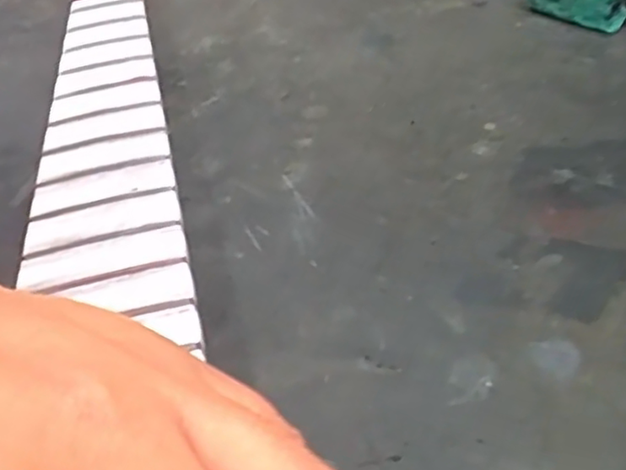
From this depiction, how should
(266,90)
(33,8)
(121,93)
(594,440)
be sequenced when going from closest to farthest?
(594,440), (121,93), (266,90), (33,8)

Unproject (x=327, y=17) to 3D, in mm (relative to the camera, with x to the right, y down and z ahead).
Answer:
(10, -142, 421)

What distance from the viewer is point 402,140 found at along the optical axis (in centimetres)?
28.9

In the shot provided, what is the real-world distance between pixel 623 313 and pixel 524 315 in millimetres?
30

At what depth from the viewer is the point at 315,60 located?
36.7 cm

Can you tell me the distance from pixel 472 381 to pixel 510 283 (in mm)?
44

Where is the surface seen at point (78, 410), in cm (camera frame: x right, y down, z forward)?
(-3.4, 2.6, 9.1)

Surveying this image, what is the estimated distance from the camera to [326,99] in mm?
327

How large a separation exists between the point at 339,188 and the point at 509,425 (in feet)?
0.430

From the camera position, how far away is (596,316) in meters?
0.191

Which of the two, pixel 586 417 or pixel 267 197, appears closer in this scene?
pixel 586 417

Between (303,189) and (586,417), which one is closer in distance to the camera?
(586,417)

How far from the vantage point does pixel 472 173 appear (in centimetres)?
26.2

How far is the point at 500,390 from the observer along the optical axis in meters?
0.173

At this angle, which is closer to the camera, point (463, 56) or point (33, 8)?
point (463, 56)

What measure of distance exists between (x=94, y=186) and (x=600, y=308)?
0.179 meters

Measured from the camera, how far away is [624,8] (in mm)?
353

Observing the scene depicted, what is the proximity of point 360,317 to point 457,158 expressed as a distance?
105mm

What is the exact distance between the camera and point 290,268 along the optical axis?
0.227m

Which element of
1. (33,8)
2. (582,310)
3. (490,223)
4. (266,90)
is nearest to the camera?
(582,310)

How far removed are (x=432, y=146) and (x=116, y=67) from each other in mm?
161

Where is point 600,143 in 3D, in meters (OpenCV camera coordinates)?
(0.123, -0.039, 0.268)

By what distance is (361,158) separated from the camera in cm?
28.0
